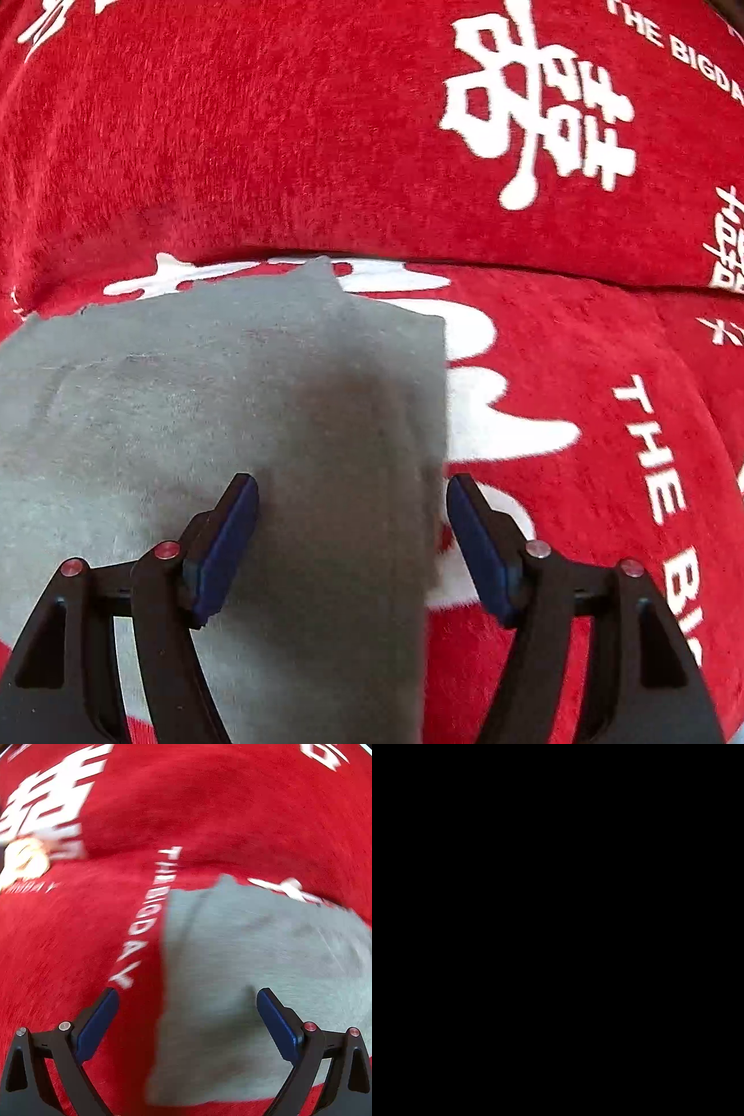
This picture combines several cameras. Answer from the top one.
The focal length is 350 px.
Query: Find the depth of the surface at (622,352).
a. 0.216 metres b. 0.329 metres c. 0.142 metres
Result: a. 0.216 metres
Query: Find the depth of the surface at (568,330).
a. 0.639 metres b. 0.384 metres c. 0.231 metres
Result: c. 0.231 metres
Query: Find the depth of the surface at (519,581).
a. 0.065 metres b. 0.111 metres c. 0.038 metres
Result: a. 0.065 metres
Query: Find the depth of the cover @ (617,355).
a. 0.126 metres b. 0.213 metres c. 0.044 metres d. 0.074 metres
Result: b. 0.213 metres
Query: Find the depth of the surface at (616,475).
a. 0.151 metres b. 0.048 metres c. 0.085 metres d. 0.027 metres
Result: a. 0.151 metres
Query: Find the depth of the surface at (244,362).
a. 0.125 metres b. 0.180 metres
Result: b. 0.180 metres
